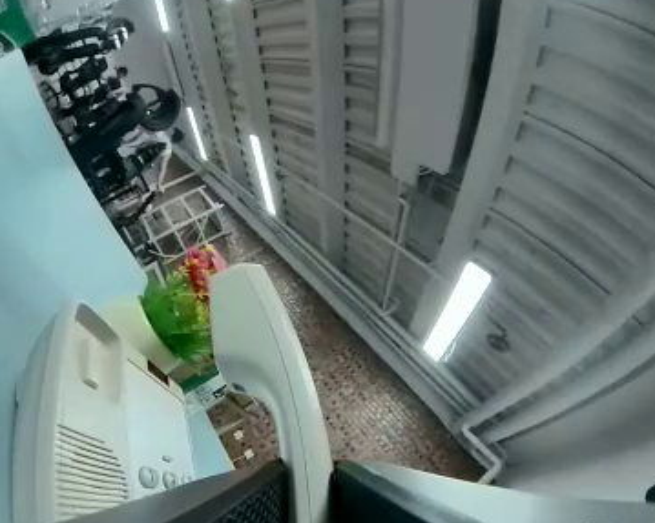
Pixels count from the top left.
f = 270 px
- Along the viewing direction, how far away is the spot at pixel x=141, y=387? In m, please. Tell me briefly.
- The spot at pixel x=141, y=387 sits about 0.223 metres away.
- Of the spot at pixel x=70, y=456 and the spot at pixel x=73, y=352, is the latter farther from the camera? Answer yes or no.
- yes
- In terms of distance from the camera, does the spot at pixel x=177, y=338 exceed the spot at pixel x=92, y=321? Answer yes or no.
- yes
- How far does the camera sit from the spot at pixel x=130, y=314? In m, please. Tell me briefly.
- The camera is 0.267 metres from the spot at pixel x=130, y=314.
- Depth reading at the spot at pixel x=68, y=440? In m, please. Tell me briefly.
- It's 0.105 metres away.
